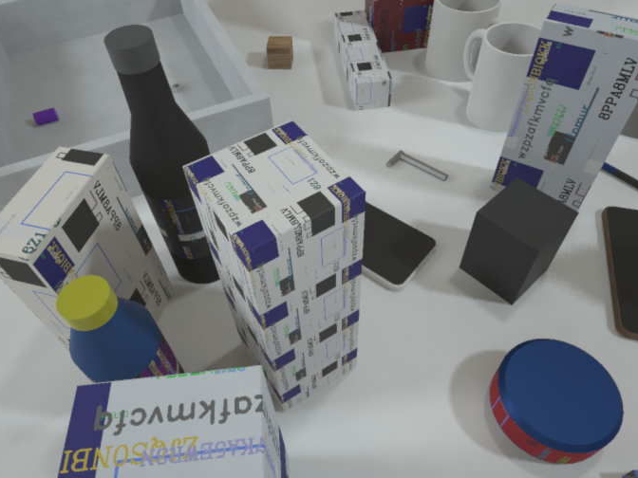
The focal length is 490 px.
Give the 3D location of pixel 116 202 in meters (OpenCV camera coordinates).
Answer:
(-0.144, -0.026, 0.348)

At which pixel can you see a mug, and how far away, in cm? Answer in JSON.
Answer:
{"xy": [457, 34], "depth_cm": 60.8}

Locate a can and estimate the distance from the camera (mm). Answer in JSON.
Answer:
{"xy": [555, 401], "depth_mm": 349}

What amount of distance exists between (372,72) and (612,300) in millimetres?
366

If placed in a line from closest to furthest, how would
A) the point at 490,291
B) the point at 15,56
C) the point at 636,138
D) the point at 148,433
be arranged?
the point at 148,433 → the point at 490,291 → the point at 636,138 → the point at 15,56

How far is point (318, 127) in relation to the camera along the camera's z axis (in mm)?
607

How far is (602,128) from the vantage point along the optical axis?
0.421 metres

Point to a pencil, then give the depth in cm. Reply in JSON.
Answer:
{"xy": [628, 179], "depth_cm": 52.4}

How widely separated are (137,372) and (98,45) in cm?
62.2

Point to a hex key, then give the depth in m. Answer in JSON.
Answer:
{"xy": [417, 164], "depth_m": 0.551}

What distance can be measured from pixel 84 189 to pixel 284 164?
14.1 cm

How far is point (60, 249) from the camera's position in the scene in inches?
11.88

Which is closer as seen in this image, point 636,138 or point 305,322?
point 305,322

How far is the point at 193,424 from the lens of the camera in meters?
0.224

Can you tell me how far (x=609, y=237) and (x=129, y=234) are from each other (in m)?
0.433

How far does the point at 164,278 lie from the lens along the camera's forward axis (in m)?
0.438

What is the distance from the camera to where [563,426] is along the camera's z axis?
33.8 cm

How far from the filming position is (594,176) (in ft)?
1.495

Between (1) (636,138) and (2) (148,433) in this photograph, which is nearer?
(2) (148,433)

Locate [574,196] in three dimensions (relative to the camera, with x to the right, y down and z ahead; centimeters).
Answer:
(24.9, -4.1, 48.1)

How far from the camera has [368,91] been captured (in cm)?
60.6
